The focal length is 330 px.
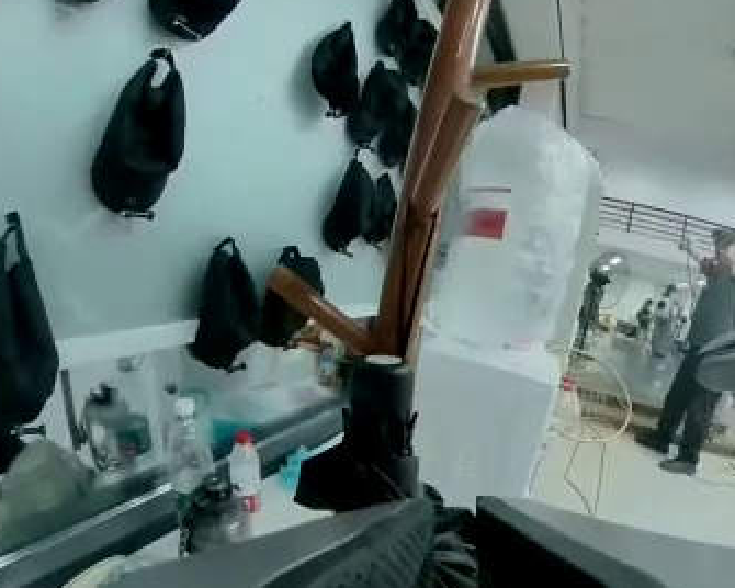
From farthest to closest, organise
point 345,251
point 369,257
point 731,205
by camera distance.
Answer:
point 731,205
point 369,257
point 345,251

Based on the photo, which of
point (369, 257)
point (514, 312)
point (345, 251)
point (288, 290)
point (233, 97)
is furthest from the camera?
point (369, 257)

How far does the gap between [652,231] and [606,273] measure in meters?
0.874

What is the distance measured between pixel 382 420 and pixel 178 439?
54.7 centimetres

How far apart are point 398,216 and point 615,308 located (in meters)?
4.739

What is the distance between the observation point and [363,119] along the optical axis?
944 mm

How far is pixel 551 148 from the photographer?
21.61 inches

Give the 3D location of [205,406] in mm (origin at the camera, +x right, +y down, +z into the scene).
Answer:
(-484, 313, 934)

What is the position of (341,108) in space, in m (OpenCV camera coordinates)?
(-0.081, -0.465, 0.815)

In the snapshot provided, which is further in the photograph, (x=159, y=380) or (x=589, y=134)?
(x=589, y=134)

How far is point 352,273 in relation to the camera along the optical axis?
1109 mm

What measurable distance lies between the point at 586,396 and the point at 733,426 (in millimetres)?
1824

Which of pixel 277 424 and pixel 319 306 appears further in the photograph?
pixel 277 424

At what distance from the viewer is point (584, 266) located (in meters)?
1.780

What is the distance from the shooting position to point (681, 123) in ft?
6.941

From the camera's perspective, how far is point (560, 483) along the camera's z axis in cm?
138.7

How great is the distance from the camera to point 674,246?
318.3cm

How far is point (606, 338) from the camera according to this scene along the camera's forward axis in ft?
11.489

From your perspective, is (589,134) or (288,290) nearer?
(288,290)

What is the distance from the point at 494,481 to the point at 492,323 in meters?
0.324

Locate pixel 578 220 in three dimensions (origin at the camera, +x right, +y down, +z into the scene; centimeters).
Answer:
(41.8, -16.4, 58.3)

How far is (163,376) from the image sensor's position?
2.658 ft

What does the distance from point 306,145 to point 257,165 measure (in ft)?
0.518
